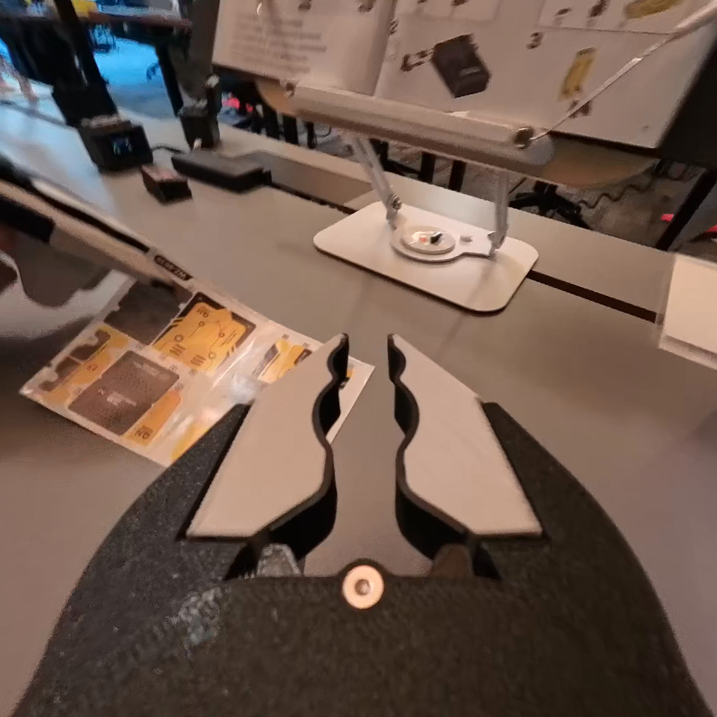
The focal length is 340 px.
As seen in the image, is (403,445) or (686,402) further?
(686,402)

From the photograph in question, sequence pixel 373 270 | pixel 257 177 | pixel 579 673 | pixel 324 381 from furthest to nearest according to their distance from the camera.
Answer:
pixel 257 177 > pixel 373 270 > pixel 324 381 > pixel 579 673

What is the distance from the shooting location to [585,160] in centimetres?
20.3

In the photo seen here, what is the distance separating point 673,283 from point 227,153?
0.674 metres

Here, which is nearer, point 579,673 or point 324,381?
point 579,673

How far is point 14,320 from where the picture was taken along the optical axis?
0.288 meters

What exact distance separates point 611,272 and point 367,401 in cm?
33.3

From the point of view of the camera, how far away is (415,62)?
23.7 cm

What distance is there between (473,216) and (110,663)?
1.695 ft

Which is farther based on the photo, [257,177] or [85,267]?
[257,177]

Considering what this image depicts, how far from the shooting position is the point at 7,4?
2.978 m

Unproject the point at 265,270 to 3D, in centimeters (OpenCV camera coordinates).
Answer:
(-9.2, -8.9, 35.4)

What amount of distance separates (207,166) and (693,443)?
610 mm

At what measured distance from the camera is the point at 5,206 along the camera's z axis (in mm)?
192

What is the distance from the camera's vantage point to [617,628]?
0.048 metres

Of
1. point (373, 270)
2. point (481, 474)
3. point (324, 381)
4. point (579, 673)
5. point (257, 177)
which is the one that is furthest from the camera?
point (257, 177)

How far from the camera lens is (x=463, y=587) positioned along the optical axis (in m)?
0.050

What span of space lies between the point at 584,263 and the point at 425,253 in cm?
18.9

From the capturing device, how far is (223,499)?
70mm

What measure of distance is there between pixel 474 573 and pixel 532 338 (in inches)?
10.64

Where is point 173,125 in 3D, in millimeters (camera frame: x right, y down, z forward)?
(-366, -463, 719)

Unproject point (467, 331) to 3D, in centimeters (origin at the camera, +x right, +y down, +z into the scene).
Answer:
(9.7, -2.3, 29.5)

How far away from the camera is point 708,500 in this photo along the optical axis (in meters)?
0.190
